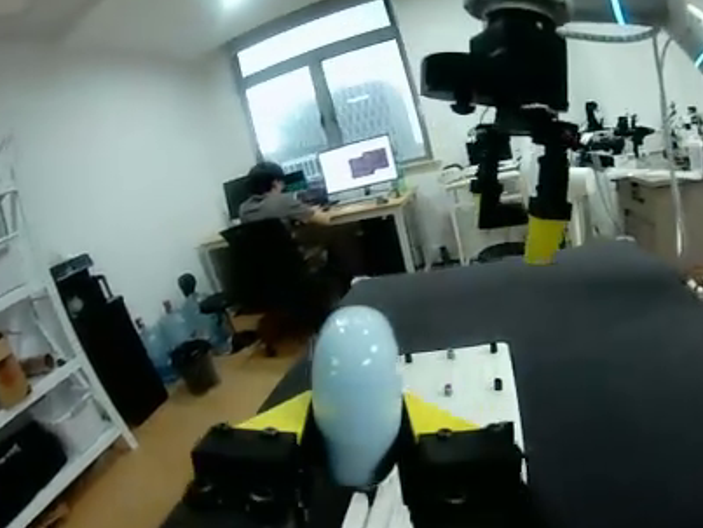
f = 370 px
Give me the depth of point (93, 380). 140cm
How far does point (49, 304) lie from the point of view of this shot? 152cm
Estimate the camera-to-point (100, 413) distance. 144cm
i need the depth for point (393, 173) 247cm
